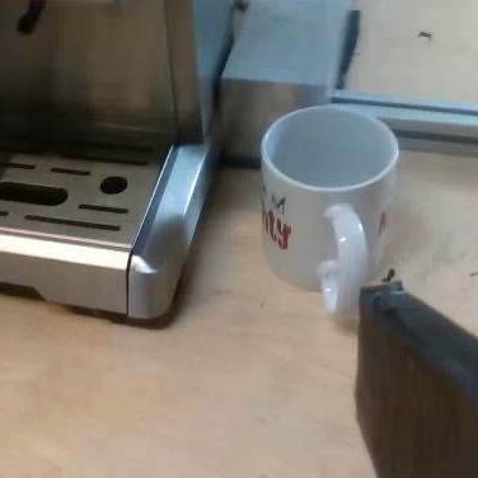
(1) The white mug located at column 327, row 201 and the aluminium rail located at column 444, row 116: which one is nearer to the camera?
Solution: the white mug
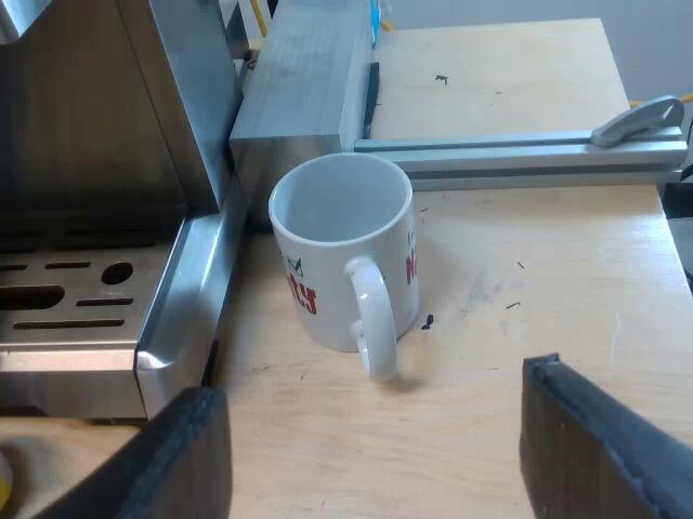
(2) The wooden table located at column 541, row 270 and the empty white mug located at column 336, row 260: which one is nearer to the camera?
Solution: the empty white mug
